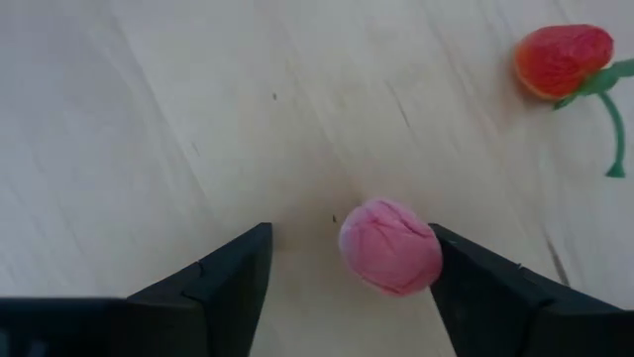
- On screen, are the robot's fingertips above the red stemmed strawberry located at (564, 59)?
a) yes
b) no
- b
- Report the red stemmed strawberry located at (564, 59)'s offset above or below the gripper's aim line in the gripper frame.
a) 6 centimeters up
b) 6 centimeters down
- a
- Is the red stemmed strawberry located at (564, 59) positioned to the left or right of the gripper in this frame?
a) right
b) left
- a
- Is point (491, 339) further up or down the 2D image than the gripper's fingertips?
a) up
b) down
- b
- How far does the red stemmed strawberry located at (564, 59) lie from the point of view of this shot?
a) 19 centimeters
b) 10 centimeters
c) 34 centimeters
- b
